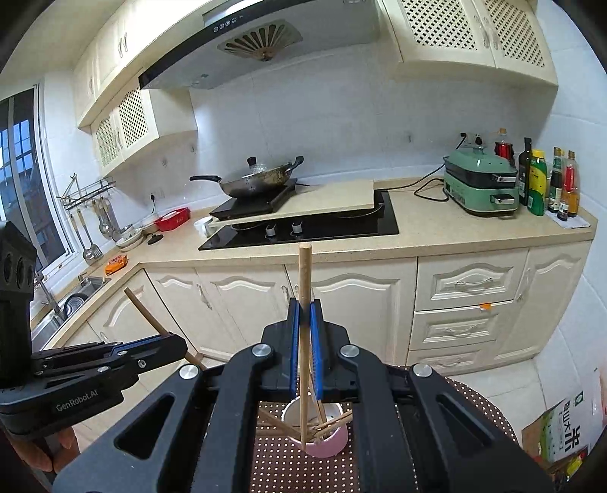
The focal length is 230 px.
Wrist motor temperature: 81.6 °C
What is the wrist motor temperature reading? 81.6 °C
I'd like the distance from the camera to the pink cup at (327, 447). roughly 22.1 cm
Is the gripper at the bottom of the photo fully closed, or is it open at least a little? Open a little, around a stick
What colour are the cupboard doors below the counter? Cream or off-white
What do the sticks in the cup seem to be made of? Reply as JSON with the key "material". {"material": "wood"}
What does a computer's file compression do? It makes files take up less storage space.
